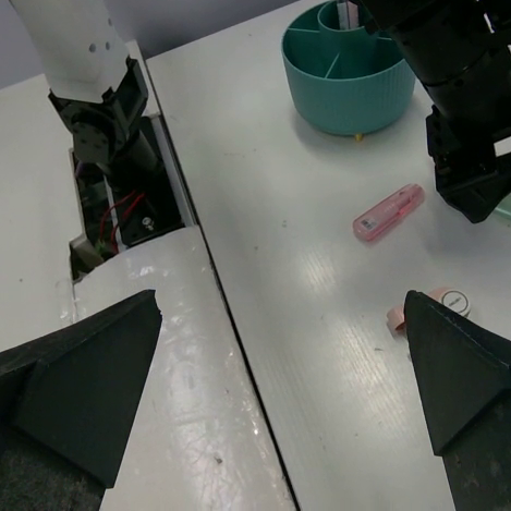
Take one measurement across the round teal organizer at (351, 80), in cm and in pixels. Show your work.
True size ~ 16.1 cm
Opposite edges: (308, 11), (376, 128)
Size in pixels = sqrt((376 - 308)**2 + (128 - 11)**2) = 135 px
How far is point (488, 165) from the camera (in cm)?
32.9
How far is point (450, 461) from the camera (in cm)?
10.5
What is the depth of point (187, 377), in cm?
38.4
